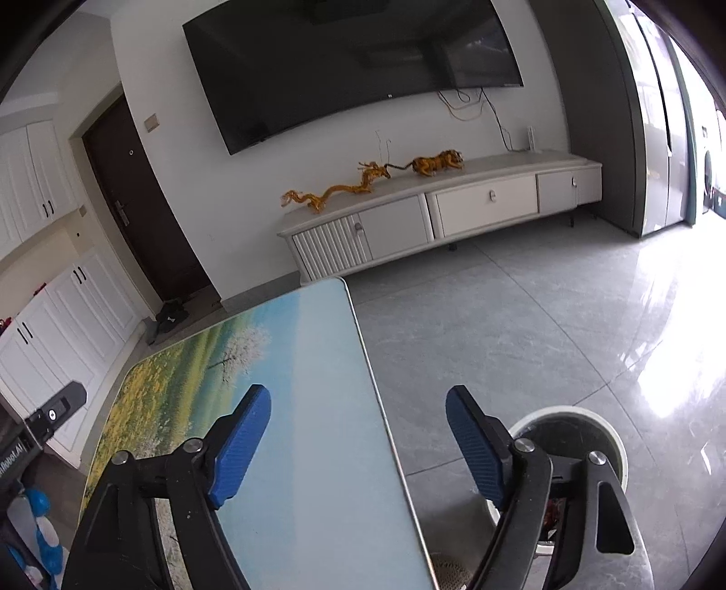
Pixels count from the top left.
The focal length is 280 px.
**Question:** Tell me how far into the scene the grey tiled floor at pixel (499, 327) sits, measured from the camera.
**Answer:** Approximately 88.5 cm.

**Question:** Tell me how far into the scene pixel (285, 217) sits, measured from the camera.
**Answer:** Approximately 125.4 cm.

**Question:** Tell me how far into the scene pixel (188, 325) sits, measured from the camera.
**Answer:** Approximately 171.9 cm.

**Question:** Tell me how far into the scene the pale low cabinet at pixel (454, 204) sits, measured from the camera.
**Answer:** Approximately 111.2 cm.

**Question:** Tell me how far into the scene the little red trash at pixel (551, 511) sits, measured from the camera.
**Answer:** Approximately 35.5 cm.

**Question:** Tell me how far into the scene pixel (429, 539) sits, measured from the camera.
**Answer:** Approximately 46.4 cm.

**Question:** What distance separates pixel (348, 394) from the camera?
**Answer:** Approximately 29.0 cm.

